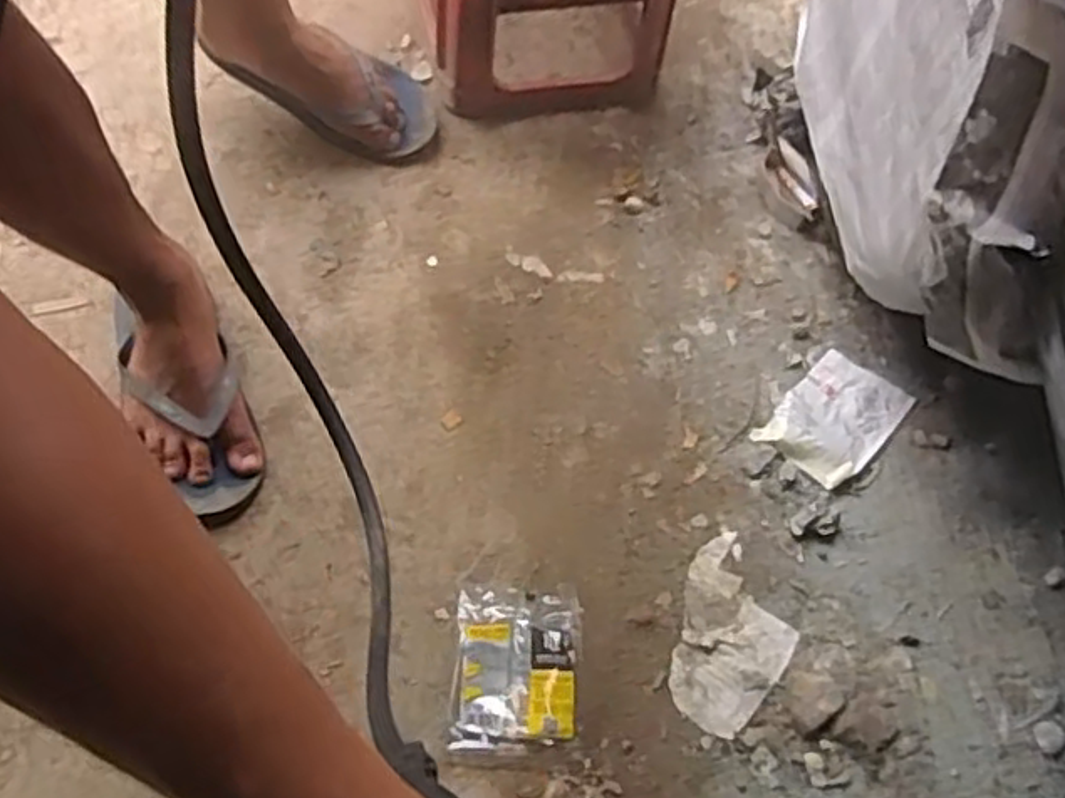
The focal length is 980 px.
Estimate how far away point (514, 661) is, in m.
0.845
